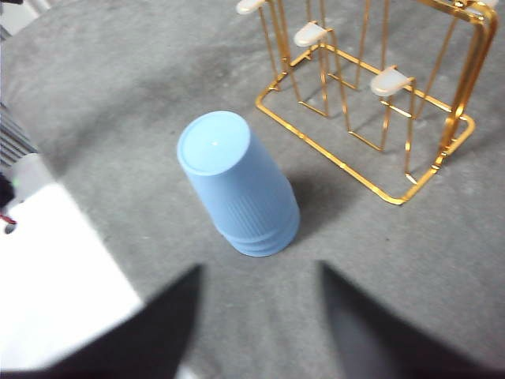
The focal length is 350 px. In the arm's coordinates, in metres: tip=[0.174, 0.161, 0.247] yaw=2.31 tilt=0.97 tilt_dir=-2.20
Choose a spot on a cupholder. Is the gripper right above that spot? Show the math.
Cupholder: pixel (465, 71)
Where the gripper would land: (329, 360)
Gap right in the picture: about 0.130 m
Gap up in the picture: about 0.175 m
Picture right, in the arm's axes = (cos(yaw), sin(yaw)) = (cos(2.31), sin(2.31)) = (-0.674, 0.739)
Picture up, in the arm's axes = (-sin(yaw), cos(yaw)) = (-0.739, -0.674)
Move = gap right * picture right + gap up * picture up = 0.130 * (-0.674, 0.739) + 0.175 * (-0.739, -0.674) = (-0.217, -0.022) m
Target = tip + move = (0.174, 0.161) + (-0.217, -0.022) = (-0.043, 0.139) m
Distance to move = sqrt((-0.217)^2 + (-0.022)^2) = 0.218 m
Lined up (within 0.02 m)? 0.218 >= 0.02, so no
